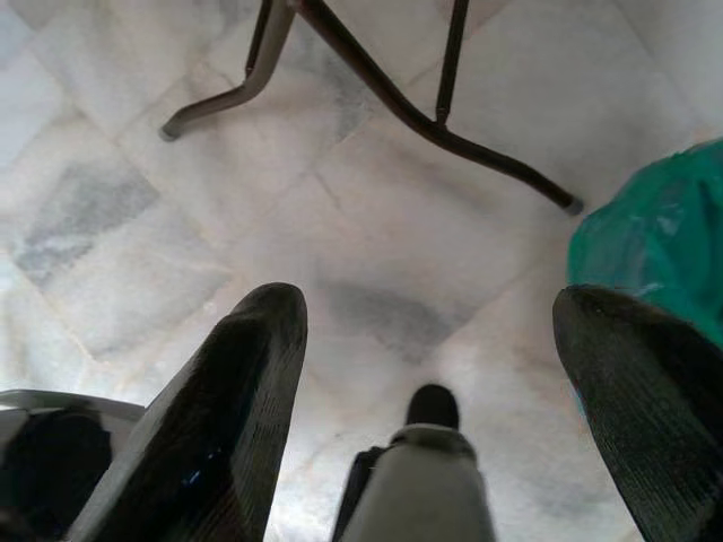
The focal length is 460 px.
Input: What depth would a depth sensor at the camera report for the floor near (147, 169)?
Output: 0.743 m.
Input: how far away is the surface at (15, 148) from the camera in this shot
Output: 0.792 m.
Input: Depth to the surface at (70, 419), please.
Output: 0.305 m.
Input: The surface at (661, 464) vs the surface at (192, 19), which is nearer the lens?
Output: The surface at (661, 464).
Input: From the camera, how far is the surface at (558, 444)?
Output: 0.591 m.
Input: Give me the range from the camera to the surface at (479, 378).
Output: 0.617 m.
Input: Depth of the surface at (188, 102) from the viewer?
Output: 0.757 m.
